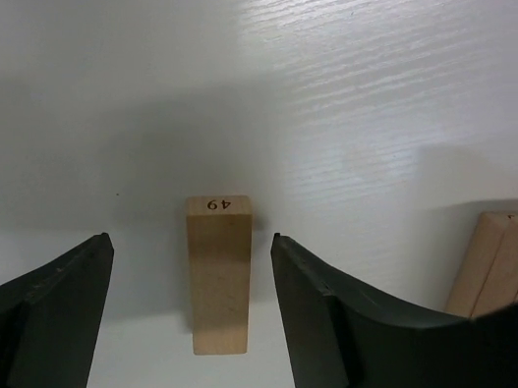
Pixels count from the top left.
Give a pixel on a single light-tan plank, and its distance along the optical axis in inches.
(219, 272), 5.9 in
